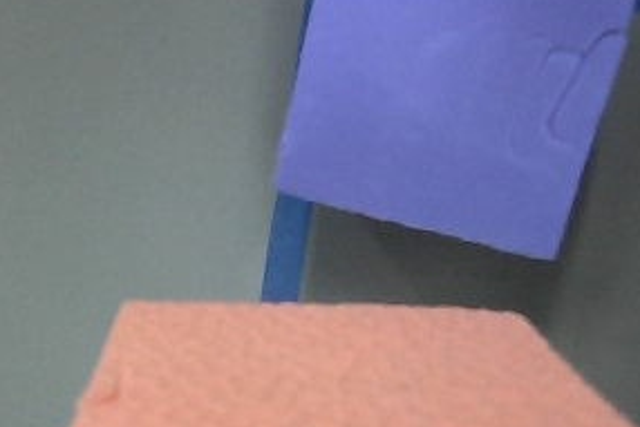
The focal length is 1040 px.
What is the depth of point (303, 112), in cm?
22.0
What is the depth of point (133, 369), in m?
0.13
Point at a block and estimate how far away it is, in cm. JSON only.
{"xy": [466, 32], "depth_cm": 20.7}
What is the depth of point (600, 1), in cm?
20.2
